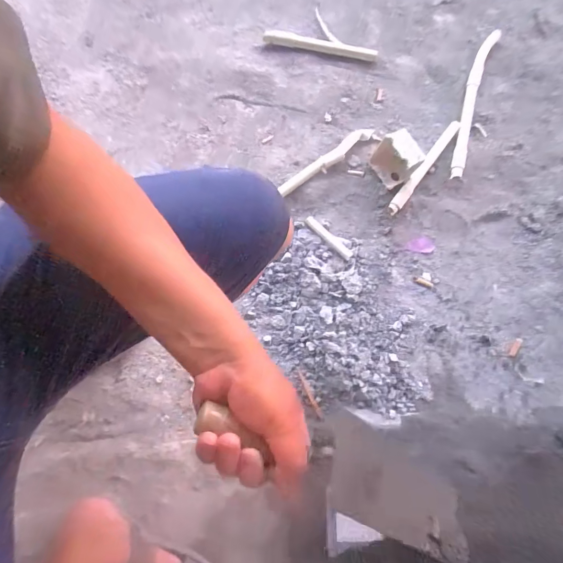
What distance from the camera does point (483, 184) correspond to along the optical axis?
73.4cm

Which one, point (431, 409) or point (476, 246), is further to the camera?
point (476, 246)

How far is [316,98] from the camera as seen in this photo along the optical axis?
0.77m

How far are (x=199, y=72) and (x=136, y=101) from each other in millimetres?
153

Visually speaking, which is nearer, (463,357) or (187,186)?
(187,186)

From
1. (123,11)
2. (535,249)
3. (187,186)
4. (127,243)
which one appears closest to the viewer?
(127,243)

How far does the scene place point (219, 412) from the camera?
29.3 centimetres

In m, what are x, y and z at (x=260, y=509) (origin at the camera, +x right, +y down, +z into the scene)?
(-0.034, 0.368, 0.599)

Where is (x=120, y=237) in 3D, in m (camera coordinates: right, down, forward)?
(-0.122, -0.034, 0.281)

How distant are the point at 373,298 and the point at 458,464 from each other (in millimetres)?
307

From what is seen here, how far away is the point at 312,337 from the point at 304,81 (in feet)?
1.76

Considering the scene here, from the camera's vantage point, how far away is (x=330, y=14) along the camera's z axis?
0.83 meters

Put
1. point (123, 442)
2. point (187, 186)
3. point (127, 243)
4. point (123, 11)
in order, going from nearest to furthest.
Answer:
point (127, 243) → point (187, 186) → point (123, 442) → point (123, 11)

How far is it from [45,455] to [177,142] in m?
0.62

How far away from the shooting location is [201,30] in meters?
0.84

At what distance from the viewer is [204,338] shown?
29.7 centimetres

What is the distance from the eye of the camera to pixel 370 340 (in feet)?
2.22

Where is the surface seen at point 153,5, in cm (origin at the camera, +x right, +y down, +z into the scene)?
(-29.1, -62.9, 84.5)

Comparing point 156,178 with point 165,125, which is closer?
point 156,178

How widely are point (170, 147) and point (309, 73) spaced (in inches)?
13.18

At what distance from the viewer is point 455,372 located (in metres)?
0.68

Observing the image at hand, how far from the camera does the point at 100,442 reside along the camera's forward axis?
631 millimetres

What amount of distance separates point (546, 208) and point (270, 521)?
2.488 feet
